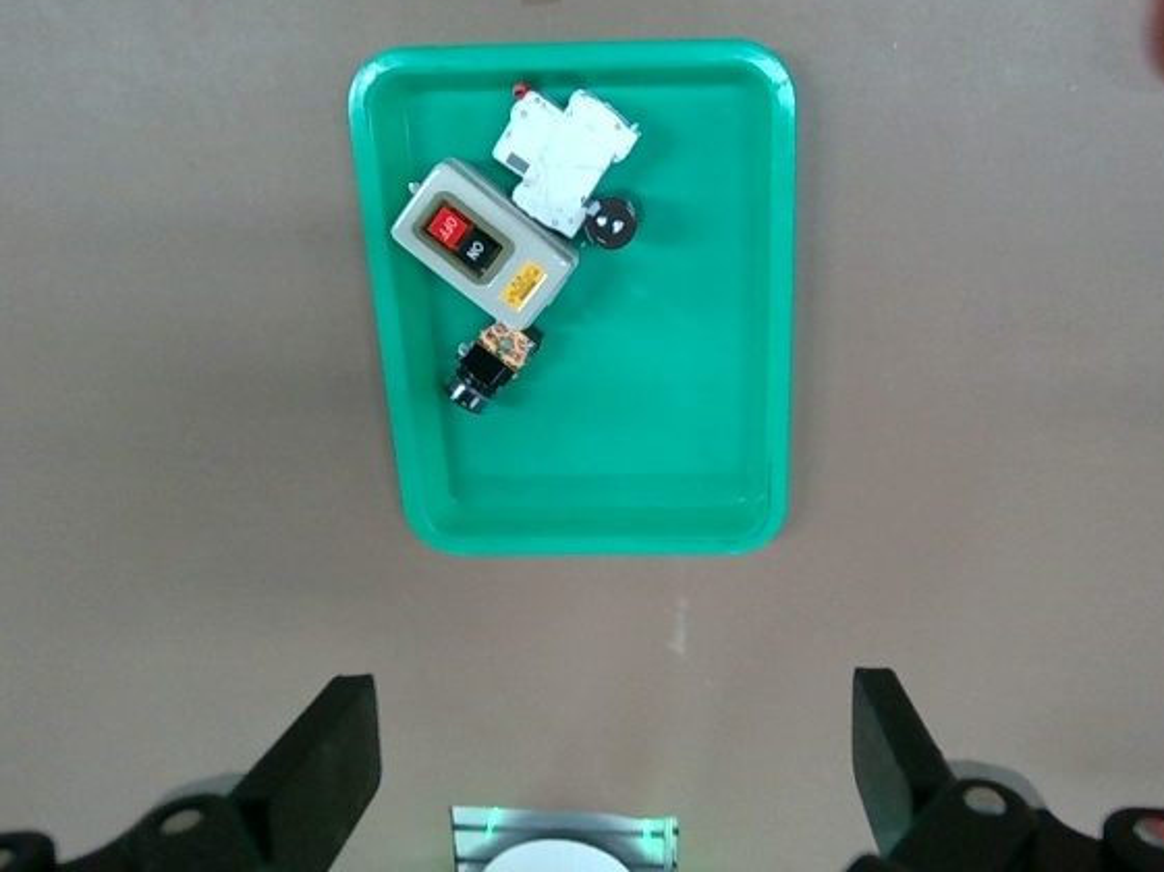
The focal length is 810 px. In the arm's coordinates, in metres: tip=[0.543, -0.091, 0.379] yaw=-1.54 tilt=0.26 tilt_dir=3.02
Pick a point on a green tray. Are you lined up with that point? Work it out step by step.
Green tray: pixel (638, 441)
Spot straight below the gripper: (676, 281)
Offset right in the picture: about -0.029 m
Offset up in the picture: about -0.113 m
Picture right, in the arm's axes = (cos(yaw), sin(yaw)) = (cos(-1.54), sin(-1.54)) = (0.031, -1.000)
Picture up, in the arm's axes = (-sin(yaw), cos(yaw)) = (1.000, 0.031)
Move = offset right * picture right + offset up * picture up = -0.029 * (0.031, -1.000) + (-0.113) * (1.000, 0.031) = (-0.114, 0.025) m
New position = tip + move = (0.543, -0.091) + (-0.114, 0.025) = (0.429, -0.066) m
Distance to move = sqrt((-0.114)^2 + 0.025^2) = 0.117 m
Lined up (within 0.02 m)? 0.117 >= 0.02, so no
